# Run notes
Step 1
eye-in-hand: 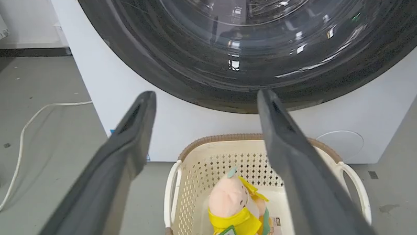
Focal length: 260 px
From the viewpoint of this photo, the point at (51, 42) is 41.4 in away.
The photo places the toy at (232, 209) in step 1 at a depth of 16.4 in.
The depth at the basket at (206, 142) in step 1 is 19.9 in.
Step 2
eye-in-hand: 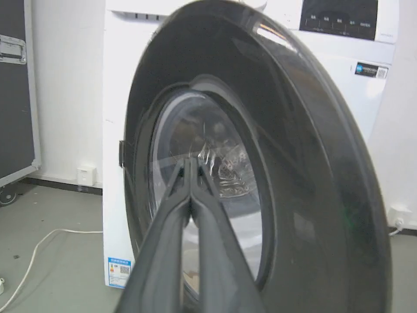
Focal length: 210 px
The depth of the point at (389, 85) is 36.6 in.
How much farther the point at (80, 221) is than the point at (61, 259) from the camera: 8.3 in.
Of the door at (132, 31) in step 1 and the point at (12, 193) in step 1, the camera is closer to the door at (132, 31) in step 1.
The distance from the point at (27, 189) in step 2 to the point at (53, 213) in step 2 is 13.4 in.
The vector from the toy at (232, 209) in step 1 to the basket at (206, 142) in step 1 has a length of 5.4 in.
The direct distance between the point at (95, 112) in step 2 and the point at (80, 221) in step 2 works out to 20.6 in.
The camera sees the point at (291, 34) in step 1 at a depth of 15.5 in.
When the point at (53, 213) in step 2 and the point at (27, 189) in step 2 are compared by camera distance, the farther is the point at (27, 189) in step 2.
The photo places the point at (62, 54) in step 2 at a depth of 37.1 in.
